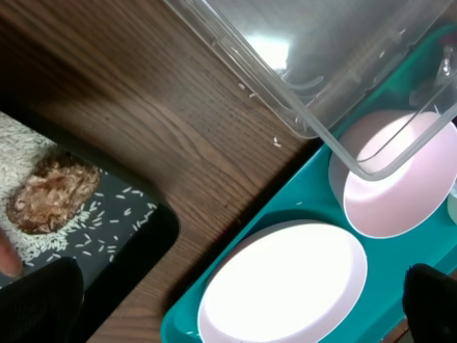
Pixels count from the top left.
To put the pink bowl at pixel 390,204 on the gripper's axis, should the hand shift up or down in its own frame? down
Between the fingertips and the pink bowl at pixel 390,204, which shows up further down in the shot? the fingertips
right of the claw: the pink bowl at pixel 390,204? yes
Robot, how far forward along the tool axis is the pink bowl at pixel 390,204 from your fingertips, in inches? approx. 8.2 inches
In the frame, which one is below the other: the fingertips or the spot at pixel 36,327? the spot at pixel 36,327
